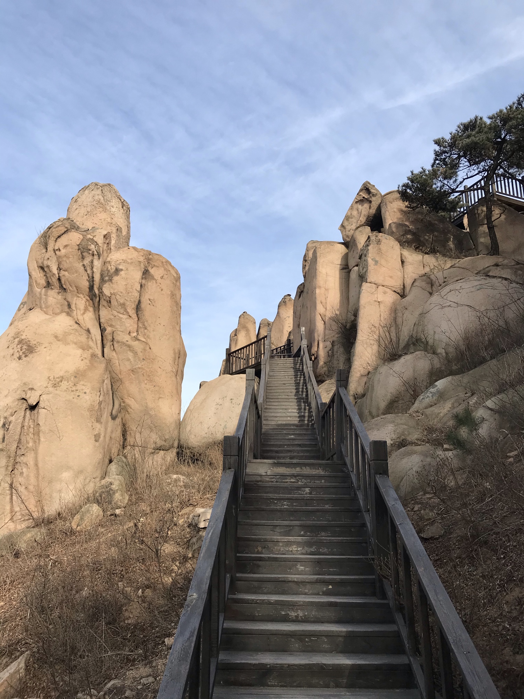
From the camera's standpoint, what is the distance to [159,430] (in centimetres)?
1541

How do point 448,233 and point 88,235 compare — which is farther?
point 448,233

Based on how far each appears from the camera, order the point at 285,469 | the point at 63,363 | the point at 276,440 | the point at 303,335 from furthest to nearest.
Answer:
the point at 303,335 > the point at 63,363 > the point at 276,440 > the point at 285,469

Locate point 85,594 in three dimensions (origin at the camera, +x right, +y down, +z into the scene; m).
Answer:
(-2.53, 3.53, 7.66)

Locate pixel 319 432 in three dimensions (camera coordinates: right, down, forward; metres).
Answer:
(1.12, 1.63, 10.48)

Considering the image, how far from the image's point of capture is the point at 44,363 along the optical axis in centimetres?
1348

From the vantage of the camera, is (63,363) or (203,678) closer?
(203,678)

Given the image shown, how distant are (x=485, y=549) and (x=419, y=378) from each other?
26.7ft

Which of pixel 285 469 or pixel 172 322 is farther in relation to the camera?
pixel 172 322

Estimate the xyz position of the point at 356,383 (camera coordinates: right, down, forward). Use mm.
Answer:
(2901, 1052, 16266)

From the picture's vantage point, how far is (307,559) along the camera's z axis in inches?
209

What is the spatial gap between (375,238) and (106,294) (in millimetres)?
9514

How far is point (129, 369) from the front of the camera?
15430 millimetres

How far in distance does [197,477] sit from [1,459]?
4.49 meters

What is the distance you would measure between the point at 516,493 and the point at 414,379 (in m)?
7.82

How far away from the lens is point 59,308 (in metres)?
15.1

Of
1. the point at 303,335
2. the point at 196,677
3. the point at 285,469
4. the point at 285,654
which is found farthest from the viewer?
the point at 303,335

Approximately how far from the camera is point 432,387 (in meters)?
11.5

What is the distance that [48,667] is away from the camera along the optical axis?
635 cm

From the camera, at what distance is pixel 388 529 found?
4.89 m

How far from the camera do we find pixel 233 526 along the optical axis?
206 inches

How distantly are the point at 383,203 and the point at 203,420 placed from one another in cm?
1192

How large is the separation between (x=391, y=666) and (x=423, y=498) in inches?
128
